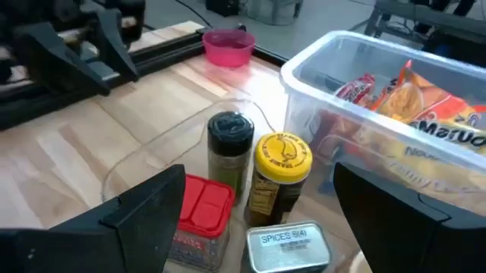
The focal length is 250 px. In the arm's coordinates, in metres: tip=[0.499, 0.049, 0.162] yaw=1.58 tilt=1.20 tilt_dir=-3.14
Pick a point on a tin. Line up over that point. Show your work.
Tin: pixel (286, 246)
Going straight down, the gripper lands at: (254, 265)
Error right in the picture ≈ 0.024 m
Error up in the picture ≈ 0.014 m
Picture right, in the arm's axes = (cos(yaw), sin(yaw)) = (cos(1.58), sin(1.58)) = (-0.009, 1.000)
Picture up, in the arm's axes = (-sin(yaw), cos(yaw)) = (-1.000, -0.009)
Move = error right × picture right + error up × picture up = 0.024 × (-0.009, 1.000) + 0.014 × (-1.000, -0.009) = (-0.014, 0.024) m
Goal = tip + move = (0.499, 0.049) + (-0.014, 0.024) = (0.485, 0.073) m
Distance to move = √((-0.014)² + 0.024²) = 0.028 m
Lined up before the move (within 0.02 m)? 0.028 ≥ 0.02, so no
